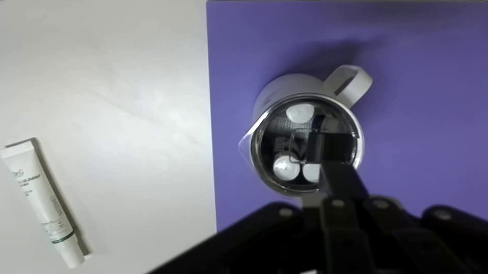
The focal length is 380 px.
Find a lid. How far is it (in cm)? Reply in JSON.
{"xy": [69, 249], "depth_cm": 40.1}
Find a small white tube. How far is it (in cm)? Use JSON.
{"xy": [19, 155], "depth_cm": 37.1}
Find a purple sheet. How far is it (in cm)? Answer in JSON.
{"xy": [454, 56], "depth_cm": 35.6}
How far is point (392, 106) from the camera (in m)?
0.37
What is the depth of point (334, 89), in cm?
34.2
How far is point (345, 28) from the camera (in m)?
0.34
